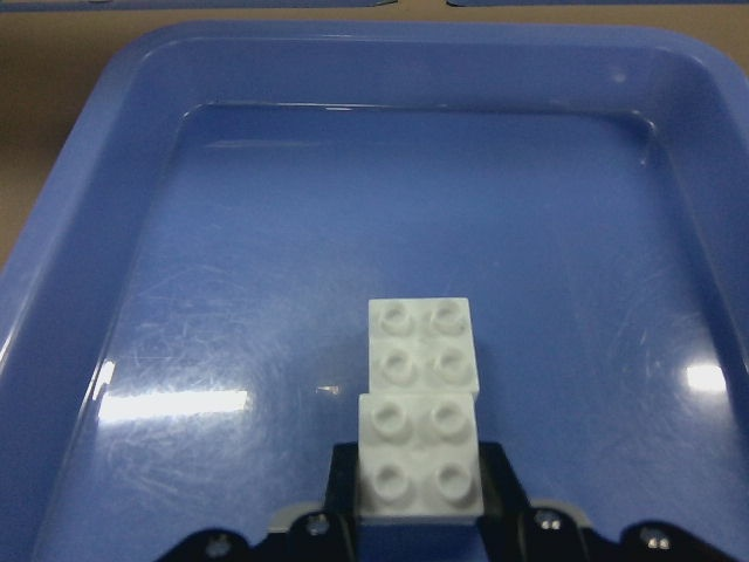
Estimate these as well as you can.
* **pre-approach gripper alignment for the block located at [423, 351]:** Right by 0.2 centimetres, then up by 3.6 centimetres
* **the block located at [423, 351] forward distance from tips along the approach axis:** 0.7 centimetres
